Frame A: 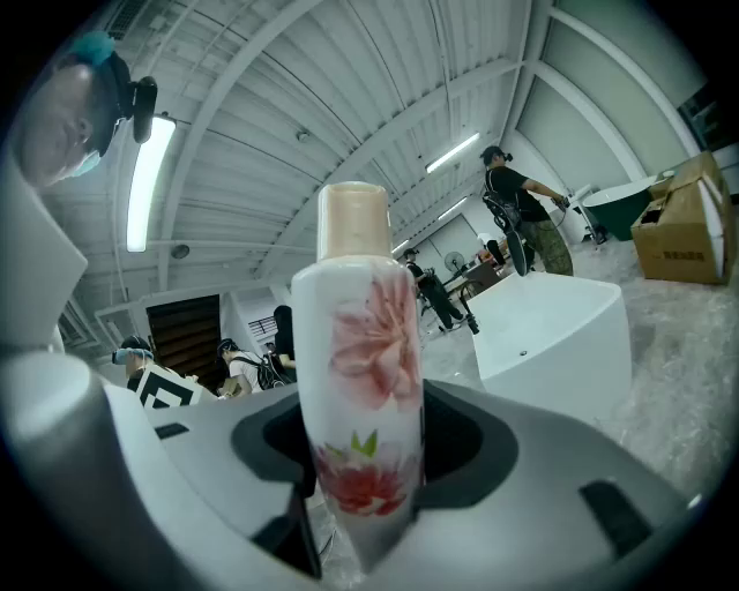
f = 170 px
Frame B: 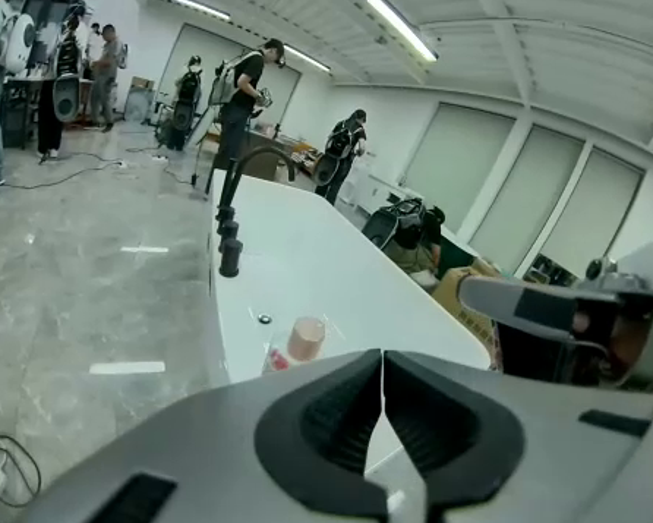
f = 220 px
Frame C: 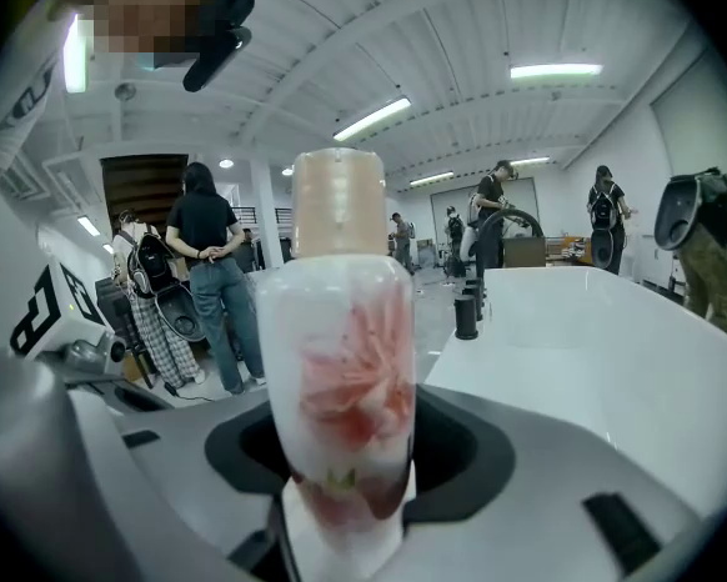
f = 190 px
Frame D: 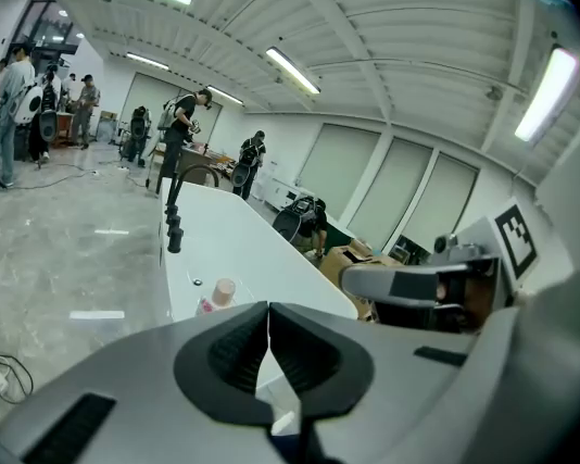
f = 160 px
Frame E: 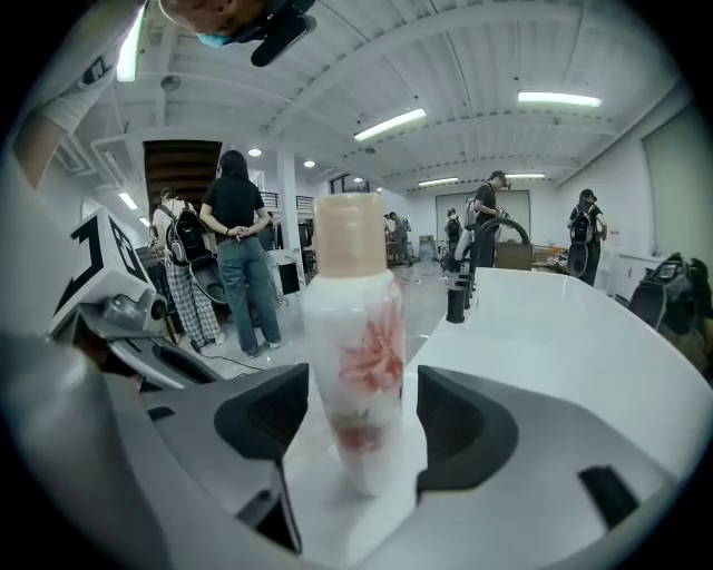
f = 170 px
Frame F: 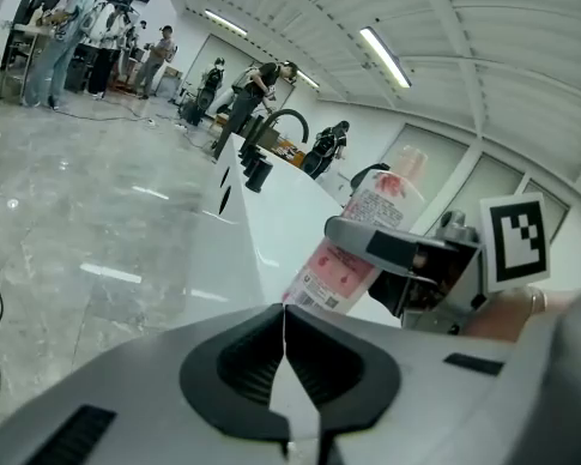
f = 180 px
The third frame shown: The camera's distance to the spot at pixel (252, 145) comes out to 2.31 meters.
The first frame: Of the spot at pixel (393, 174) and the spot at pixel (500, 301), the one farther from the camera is the spot at pixel (393, 174).
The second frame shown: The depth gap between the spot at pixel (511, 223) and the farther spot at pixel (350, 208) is 1.78 meters.
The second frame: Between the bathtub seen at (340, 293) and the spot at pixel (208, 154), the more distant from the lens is the spot at pixel (208, 154).
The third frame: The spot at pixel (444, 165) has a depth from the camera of 4.16 meters.
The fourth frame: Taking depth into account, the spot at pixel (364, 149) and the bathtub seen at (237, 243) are 3.34 meters apart.
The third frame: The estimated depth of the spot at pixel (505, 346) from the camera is 0.30 meters.
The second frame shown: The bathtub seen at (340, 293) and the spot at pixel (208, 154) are 4.43 meters apart.
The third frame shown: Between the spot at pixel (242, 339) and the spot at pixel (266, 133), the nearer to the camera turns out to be the spot at pixel (242, 339).
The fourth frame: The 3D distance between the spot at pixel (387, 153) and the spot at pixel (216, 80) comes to 4.77 meters.
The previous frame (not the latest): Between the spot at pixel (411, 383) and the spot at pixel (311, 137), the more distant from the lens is the spot at pixel (311, 137).
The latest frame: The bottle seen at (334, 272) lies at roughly 0.17 meters from the camera.
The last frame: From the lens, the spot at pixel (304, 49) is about 3.22 meters away.
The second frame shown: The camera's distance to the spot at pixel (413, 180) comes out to 3.67 meters.
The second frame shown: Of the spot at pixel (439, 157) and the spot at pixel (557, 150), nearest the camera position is the spot at pixel (557, 150).
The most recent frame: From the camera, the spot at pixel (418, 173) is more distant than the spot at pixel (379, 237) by 0.02 meters.
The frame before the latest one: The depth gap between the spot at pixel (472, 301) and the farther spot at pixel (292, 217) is 2.33 meters.
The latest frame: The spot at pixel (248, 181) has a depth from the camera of 0.47 meters.
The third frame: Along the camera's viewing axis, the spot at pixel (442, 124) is 2.65 meters out.
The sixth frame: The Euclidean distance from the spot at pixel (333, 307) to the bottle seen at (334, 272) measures 0.04 meters.
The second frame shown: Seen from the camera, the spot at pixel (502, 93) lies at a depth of 2.00 meters.
